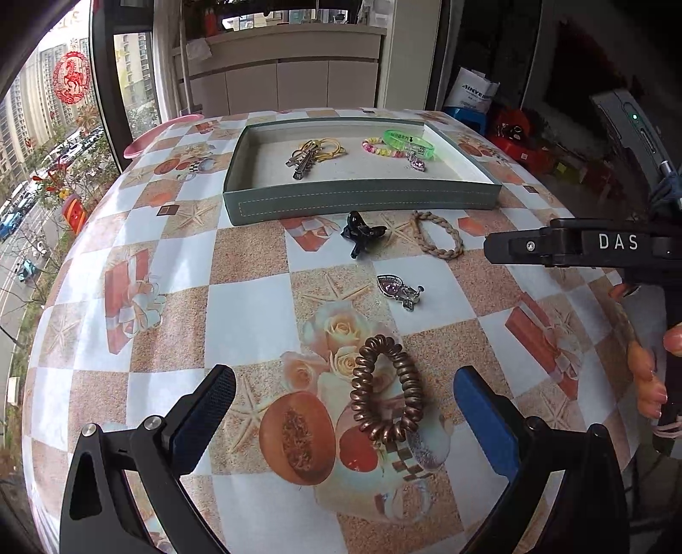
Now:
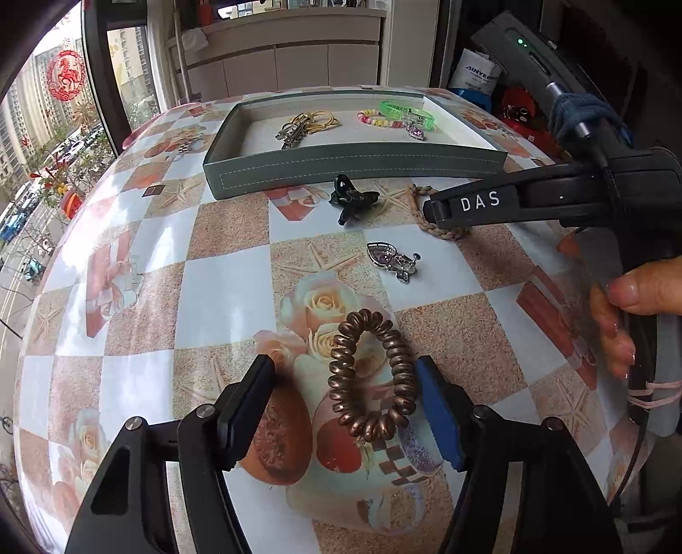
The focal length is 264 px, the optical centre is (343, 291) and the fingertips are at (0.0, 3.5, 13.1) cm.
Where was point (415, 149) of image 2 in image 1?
[418, 185]
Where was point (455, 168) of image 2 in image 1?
[453, 201]
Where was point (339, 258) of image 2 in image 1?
[352, 288]
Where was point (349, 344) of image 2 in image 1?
[368, 364]
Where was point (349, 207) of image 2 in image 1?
[360, 241]
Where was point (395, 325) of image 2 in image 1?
[403, 347]
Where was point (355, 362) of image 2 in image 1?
[373, 378]
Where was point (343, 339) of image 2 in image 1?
[364, 360]
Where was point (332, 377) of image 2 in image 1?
[354, 392]
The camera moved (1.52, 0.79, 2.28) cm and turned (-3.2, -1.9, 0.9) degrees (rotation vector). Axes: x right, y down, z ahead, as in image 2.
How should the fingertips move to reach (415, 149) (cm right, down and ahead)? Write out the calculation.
Same point in image 1: (418, 185)
Lens distortion: too large to triangulate
Depth ≈ 19.6 cm
Right of the camera ≈ 6.1 cm
Down from the camera ≈ -12.1 cm
Offset = (right, down, depth) − fingertips = (6.1, -12.1, 19.6) − (0.0, 3.5, 13.1) = (6.1, -15.6, 6.5) cm
Would the fingertips close on that exact spot? no
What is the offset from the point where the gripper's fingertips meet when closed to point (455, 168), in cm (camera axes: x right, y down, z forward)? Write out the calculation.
Same point in image 1: (453, 201)
Lens distortion: too large to triangulate
Depth ≈ 21.8 cm
Right of the camera ≈ 10.7 cm
Down from the camera ≈ -11.9 cm
Offset = (right, down, depth) − fingertips = (10.7, -11.9, 21.8) − (0.0, 3.5, 13.1) = (10.7, -15.4, 8.7) cm
Would the fingertips close on that exact spot? no
